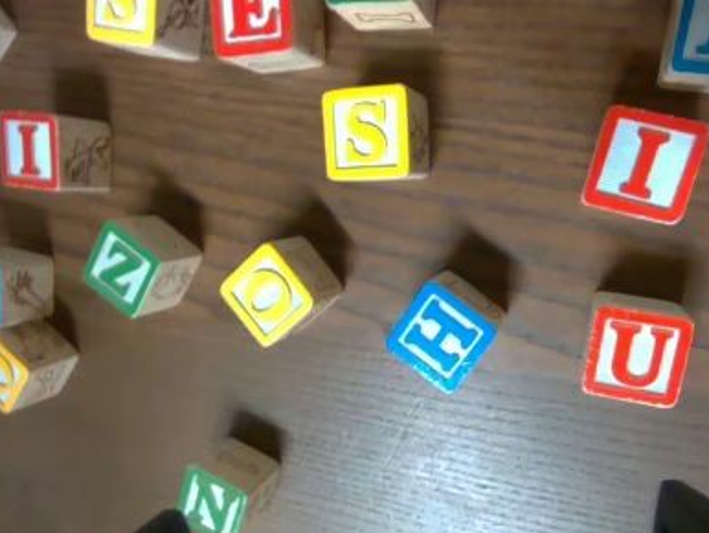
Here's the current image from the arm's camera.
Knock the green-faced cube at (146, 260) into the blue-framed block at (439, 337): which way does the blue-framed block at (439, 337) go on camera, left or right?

Right.

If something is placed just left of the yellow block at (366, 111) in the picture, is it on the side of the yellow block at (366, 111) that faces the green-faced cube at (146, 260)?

Yes.

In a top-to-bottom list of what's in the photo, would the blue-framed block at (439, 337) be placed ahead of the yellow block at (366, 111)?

No.

